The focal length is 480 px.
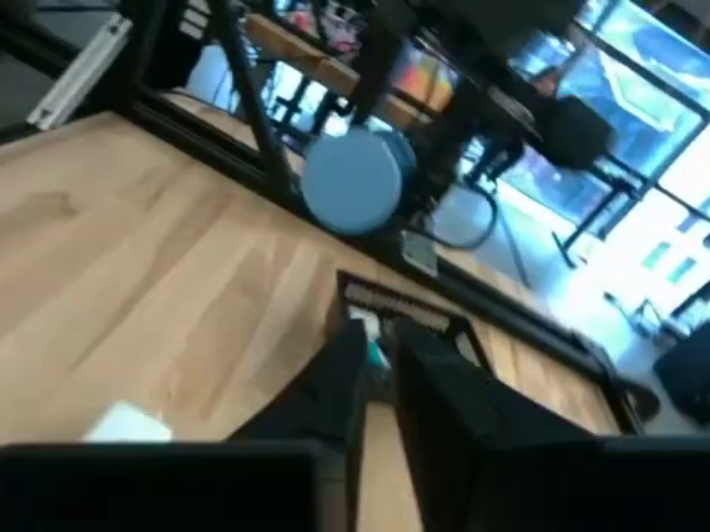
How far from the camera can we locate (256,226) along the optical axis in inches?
20.79

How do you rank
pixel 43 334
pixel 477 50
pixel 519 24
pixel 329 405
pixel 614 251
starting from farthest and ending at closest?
pixel 614 251, pixel 43 334, pixel 477 50, pixel 519 24, pixel 329 405

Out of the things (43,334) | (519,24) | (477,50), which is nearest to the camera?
(519,24)

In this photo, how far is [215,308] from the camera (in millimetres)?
395

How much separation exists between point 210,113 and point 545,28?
55.5cm

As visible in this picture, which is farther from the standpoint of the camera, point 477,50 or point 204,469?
point 477,50

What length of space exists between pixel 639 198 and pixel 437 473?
4666 mm

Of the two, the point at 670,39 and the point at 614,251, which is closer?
the point at 670,39

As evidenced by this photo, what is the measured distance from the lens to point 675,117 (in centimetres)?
382.2

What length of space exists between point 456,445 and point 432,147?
21.7 centimetres

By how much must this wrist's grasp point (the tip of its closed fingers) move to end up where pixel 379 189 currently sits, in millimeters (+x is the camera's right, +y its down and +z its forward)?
(3, -51, 100)

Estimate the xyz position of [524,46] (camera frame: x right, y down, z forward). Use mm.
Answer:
(77, -100, 218)

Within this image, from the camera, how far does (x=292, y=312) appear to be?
0.444 meters

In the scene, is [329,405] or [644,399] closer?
[329,405]

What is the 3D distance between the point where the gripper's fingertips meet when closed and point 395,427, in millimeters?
311

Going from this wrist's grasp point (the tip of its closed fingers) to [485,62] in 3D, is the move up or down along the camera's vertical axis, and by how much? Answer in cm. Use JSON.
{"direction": "up", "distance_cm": 12.2}

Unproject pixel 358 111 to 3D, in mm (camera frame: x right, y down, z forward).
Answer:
(2, -86, 265)

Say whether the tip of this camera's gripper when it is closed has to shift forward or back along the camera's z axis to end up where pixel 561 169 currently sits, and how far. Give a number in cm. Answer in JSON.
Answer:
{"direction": "forward", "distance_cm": 14.1}

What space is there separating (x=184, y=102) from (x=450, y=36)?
0.504 meters

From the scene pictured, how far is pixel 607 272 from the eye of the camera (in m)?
3.997

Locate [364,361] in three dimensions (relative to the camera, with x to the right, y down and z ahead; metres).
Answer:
(0.002, 0.017, 0.084)

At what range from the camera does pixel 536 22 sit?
20.5cm

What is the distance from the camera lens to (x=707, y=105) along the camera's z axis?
3.747m

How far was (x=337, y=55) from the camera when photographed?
152.4cm

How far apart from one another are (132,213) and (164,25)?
0.790 ft

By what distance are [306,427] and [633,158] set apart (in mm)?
4662

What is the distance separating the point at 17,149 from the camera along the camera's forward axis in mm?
416
